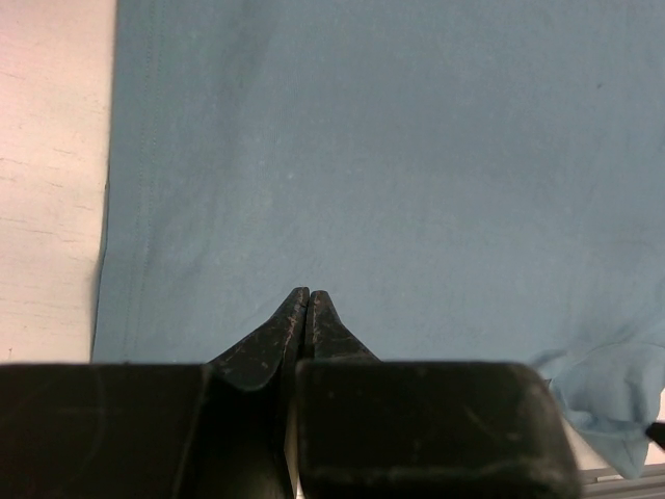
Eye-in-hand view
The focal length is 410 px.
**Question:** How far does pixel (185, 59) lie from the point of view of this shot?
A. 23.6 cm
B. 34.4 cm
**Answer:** A. 23.6 cm

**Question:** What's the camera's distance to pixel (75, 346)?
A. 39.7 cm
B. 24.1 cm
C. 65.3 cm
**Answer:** B. 24.1 cm

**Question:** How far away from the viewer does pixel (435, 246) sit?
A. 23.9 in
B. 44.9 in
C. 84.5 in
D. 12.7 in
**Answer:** D. 12.7 in

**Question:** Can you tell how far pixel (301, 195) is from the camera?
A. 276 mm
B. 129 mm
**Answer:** A. 276 mm

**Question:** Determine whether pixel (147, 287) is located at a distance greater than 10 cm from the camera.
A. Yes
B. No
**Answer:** A. Yes

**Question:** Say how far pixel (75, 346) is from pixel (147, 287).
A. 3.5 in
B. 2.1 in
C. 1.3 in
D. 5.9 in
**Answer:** B. 2.1 in

